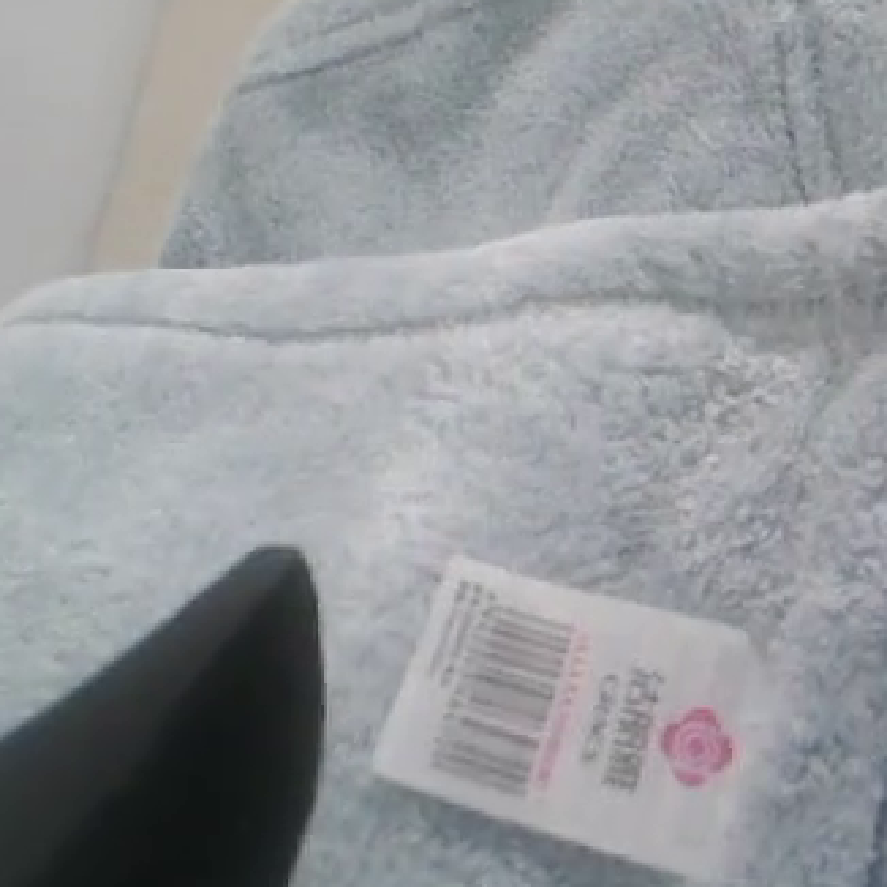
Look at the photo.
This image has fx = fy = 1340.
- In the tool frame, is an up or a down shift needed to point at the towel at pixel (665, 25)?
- up
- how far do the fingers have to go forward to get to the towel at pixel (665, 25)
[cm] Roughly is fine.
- 14 cm
